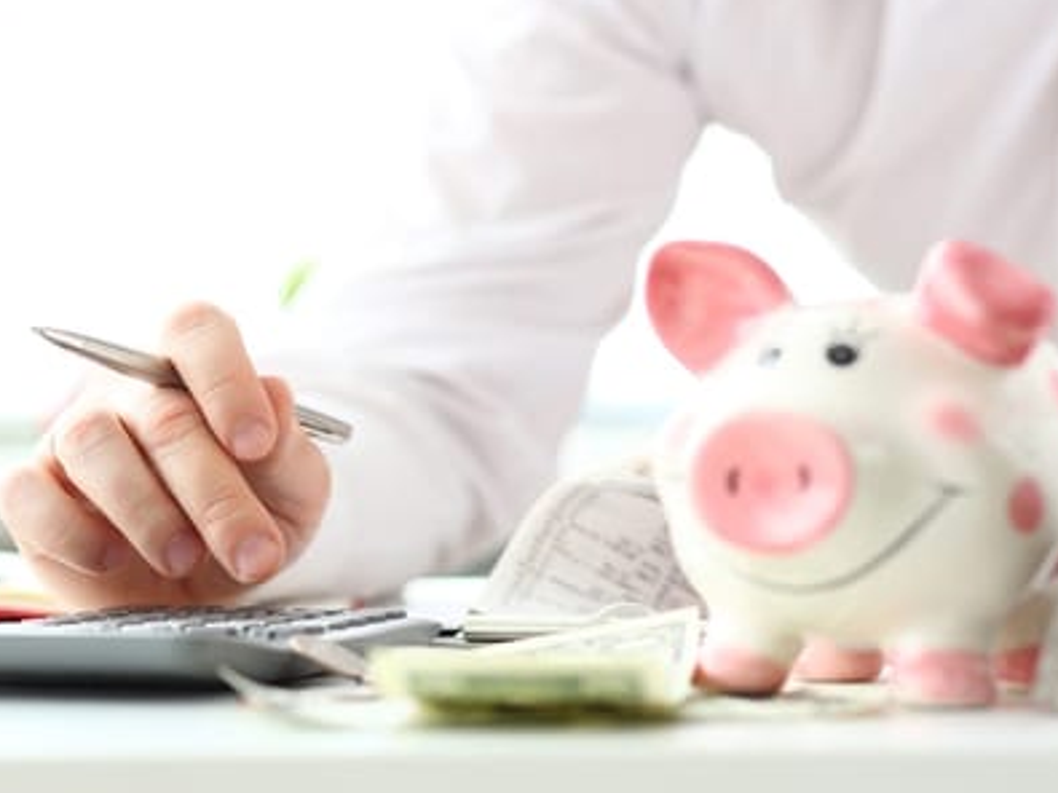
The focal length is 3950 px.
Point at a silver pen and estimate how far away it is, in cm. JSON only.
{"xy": [172, 376], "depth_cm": 137.0}
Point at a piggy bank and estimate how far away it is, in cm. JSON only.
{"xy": [871, 472], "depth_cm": 102.5}
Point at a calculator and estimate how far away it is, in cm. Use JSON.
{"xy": [135, 644], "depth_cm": 105.9}
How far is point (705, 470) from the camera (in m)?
1.047
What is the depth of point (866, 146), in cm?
195.6
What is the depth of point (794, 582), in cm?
104.1
